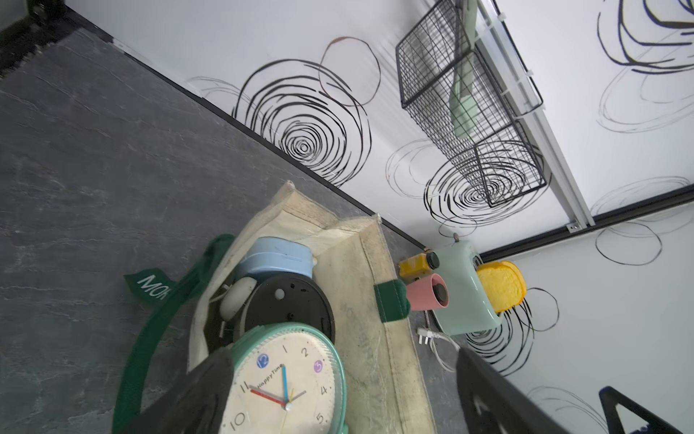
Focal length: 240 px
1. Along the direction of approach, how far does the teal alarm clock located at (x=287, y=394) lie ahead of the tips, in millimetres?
Approx. 63 millimetres.
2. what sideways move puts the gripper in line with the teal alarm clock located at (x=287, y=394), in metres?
From here, 0.050 metres left.
